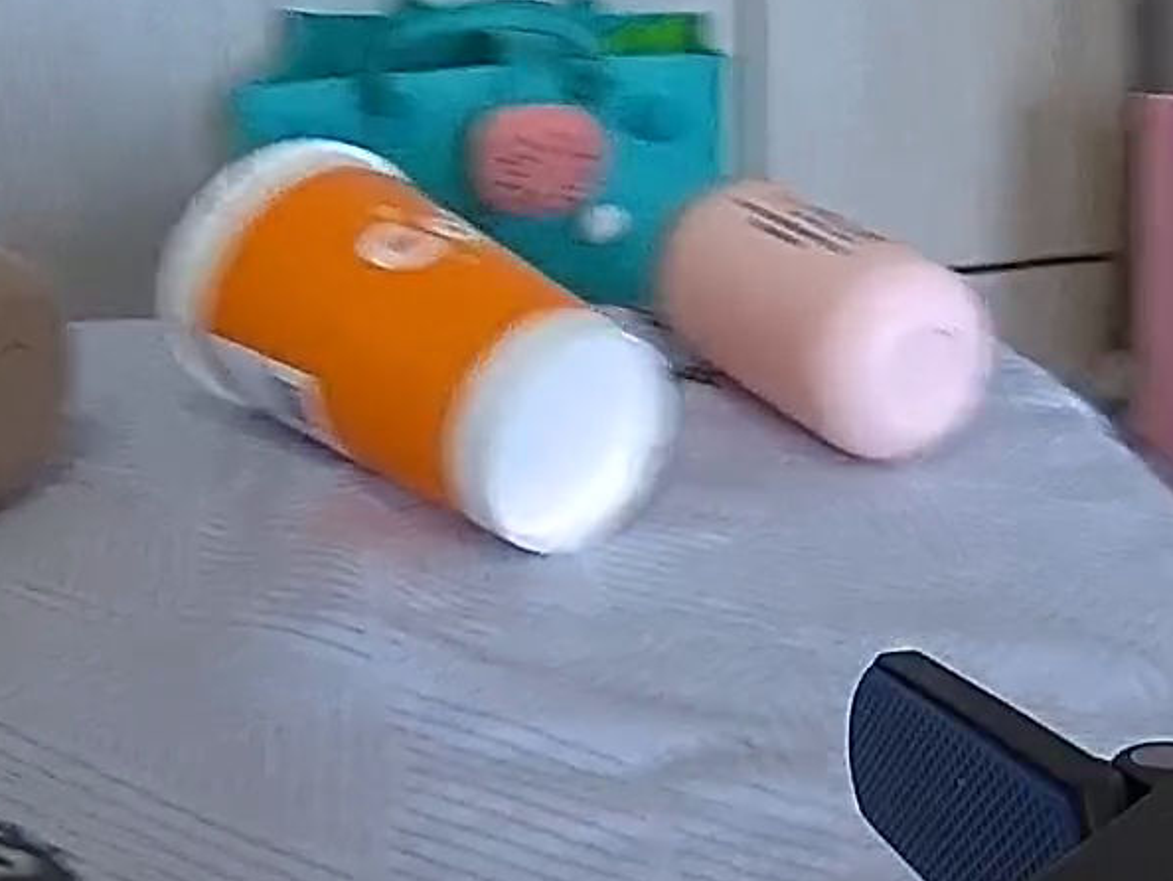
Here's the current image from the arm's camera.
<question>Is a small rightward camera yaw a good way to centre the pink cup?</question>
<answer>yes</answer>
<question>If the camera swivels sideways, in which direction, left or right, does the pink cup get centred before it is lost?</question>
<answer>right</answer>
